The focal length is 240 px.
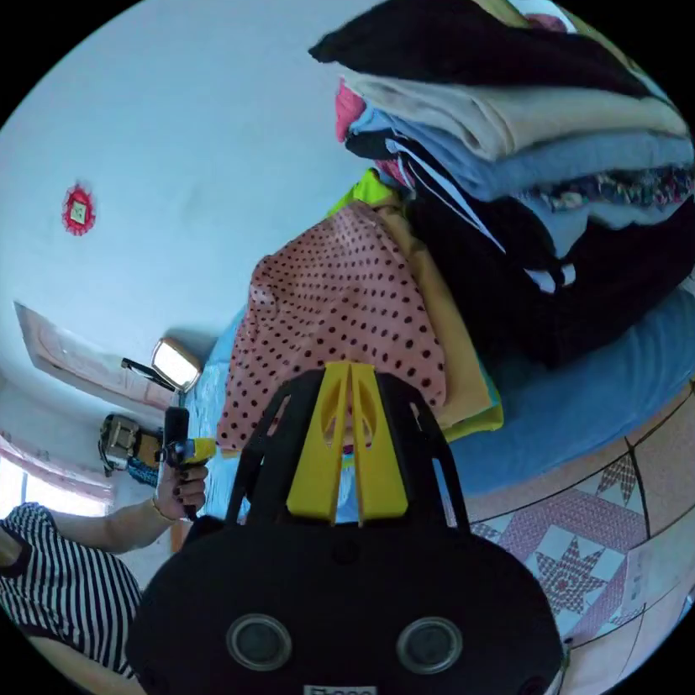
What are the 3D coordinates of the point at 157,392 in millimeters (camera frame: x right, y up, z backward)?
(-1764, -376, -1736)

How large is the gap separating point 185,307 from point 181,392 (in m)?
0.722

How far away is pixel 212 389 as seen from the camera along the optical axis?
1035 mm

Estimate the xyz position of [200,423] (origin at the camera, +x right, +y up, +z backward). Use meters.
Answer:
(-0.745, -0.365, -1.010)

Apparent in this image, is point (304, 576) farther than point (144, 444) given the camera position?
No

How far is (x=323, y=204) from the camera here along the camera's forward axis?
0.876 m

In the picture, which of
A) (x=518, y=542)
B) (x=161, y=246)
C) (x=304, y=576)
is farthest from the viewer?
(x=161, y=246)

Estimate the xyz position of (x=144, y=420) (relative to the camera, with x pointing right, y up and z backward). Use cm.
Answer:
(-223.9, -74.1, -193.4)

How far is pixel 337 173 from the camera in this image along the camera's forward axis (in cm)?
79.4

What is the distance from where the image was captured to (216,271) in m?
0.987

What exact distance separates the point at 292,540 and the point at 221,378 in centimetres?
111.9

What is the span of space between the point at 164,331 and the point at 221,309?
44.6 centimetres

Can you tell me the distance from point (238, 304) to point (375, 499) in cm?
125.8

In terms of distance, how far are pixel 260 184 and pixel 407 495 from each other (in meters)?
1.044

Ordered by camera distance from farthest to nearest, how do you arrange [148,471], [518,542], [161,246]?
[148,471], [161,246], [518,542]

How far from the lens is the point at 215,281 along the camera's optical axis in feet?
3.359

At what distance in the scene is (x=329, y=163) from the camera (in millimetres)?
765

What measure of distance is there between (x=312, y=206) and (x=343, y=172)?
0.185 metres

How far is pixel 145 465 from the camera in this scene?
183.4 cm

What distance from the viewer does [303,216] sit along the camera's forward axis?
89.6 cm

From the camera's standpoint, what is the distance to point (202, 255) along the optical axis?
917 mm

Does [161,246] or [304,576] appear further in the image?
[161,246]
